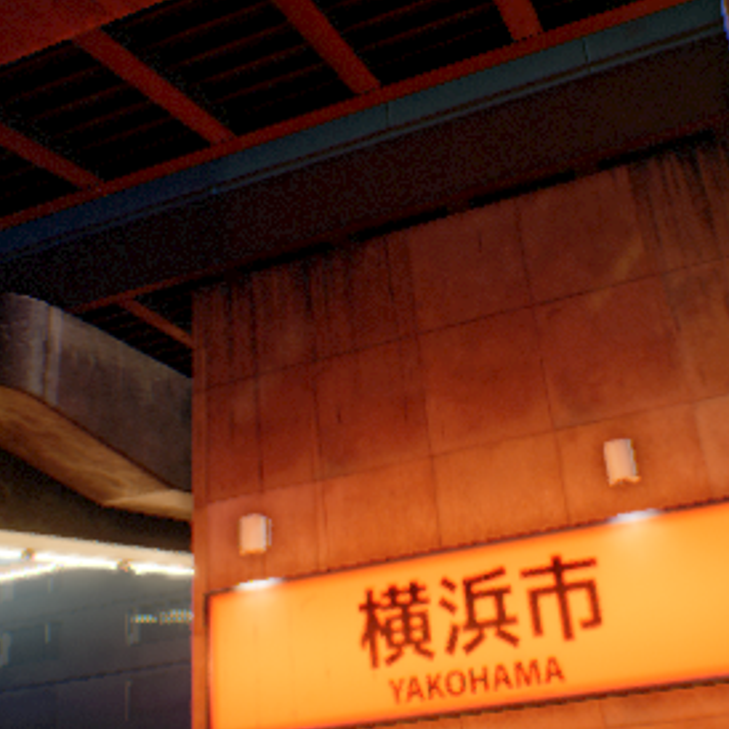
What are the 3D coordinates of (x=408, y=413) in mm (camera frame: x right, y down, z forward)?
(580, 563, 10199)

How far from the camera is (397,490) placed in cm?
999

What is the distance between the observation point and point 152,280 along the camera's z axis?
41.6 ft

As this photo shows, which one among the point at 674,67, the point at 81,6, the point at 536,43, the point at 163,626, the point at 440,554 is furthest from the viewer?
the point at 163,626

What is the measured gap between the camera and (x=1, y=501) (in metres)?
13.2

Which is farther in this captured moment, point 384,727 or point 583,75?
point 583,75

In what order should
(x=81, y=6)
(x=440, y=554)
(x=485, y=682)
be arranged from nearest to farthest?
(x=81, y=6) → (x=485, y=682) → (x=440, y=554)

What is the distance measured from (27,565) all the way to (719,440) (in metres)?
21.1

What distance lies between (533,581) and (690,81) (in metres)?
6.20

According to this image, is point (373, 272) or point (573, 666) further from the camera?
point (373, 272)

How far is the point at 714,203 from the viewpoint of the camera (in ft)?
30.2

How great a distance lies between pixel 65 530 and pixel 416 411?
6.92 metres

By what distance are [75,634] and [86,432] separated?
32586 millimetres

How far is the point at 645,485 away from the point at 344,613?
3.58 meters

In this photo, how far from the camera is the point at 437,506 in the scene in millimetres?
9716

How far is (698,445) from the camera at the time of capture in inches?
339

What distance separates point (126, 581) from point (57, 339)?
31.4 metres

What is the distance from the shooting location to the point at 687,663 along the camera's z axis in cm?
795

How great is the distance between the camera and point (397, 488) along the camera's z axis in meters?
10.00

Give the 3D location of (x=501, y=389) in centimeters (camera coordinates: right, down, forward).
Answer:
(163, 27, 976)

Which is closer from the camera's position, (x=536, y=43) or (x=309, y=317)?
(x=536, y=43)

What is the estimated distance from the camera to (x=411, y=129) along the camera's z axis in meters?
11.4

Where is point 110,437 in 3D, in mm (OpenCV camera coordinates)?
(-3690, 1047, 13384)
